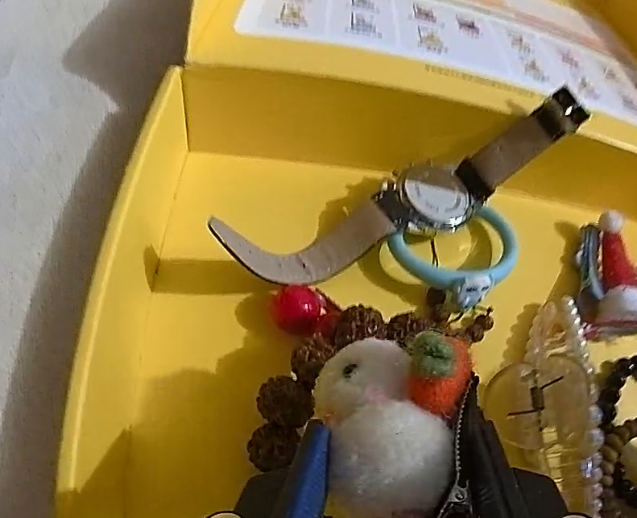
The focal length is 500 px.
Would you say the spot at (449, 98) or the spot at (370, 433) is farther from the camera?
The spot at (449, 98).

What depth would a depth sensor at the camera report for the spot at (562, 187)?
24.8 centimeters.

In this picture, how far from the camera is the spot at (414, 350)?
12.1 centimeters.

is the spot at (322, 375) closer than 17 centimeters to the camera
Answer yes or no.
Yes.

Give me the depth of the spot at (308, 29).
22.6 centimeters.

At what distance from the camera does the spot at (122, 77) appear?
23.6 centimeters.

Distance from the spot at (308, 29) to the spot at (122, 77)?
9.8 centimeters.

